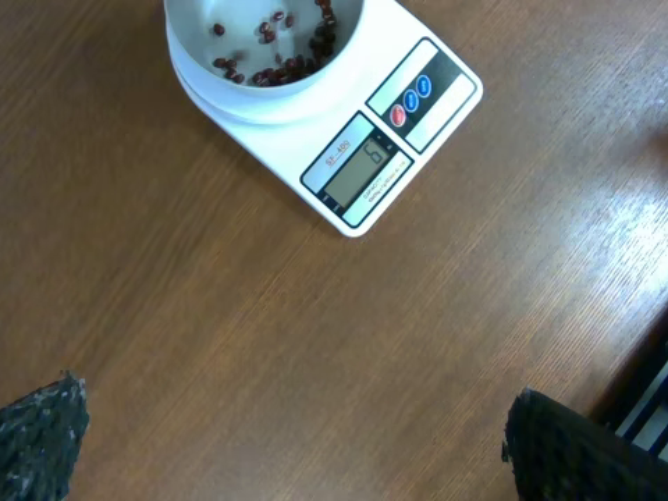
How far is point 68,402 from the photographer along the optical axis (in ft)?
0.280

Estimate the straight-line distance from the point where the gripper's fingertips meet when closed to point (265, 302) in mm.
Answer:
249

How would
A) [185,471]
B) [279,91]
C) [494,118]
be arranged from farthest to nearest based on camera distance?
1. [494,118]
2. [185,471]
3. [279,91]

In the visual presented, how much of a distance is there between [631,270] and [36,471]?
1.306ft

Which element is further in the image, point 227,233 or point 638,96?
point 638,96

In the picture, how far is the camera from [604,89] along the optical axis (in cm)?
36.3

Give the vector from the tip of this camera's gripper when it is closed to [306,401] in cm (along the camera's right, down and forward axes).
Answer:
(-1.4, 8.0, 24.4)

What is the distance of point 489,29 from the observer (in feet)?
1.178

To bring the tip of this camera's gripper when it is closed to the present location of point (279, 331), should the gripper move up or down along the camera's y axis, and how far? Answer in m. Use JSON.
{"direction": "down", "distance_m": 0.028}

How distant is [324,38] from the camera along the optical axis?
30.6cm

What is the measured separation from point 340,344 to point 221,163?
165 mm

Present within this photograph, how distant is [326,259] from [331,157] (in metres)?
0.076

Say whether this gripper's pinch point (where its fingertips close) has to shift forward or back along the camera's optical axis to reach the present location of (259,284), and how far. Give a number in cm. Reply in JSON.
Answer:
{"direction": "forward", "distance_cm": 24.5}

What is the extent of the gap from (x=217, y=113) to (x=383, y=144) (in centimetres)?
12.2

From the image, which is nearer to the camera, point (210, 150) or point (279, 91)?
point (279, 91)

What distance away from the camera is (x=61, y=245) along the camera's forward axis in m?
0.333

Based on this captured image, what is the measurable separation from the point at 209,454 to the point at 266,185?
207 millimetres

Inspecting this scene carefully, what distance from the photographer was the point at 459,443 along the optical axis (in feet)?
1.130

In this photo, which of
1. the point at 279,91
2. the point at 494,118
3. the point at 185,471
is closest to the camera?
the point at 279,91

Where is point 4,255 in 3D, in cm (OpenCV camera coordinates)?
(-25.4, 0.4, 33.0)

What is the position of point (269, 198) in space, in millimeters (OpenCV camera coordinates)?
(-50, -40, 343)

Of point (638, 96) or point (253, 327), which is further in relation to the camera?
point (638, 96)

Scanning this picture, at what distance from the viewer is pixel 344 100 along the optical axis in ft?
1.070

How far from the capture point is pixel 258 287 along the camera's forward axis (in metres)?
0.340

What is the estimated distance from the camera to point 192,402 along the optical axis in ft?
1.093

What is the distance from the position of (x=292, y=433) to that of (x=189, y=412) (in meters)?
0.079

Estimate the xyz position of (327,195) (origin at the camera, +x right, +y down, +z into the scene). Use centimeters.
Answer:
(-0.5, -3.9, 32.6)
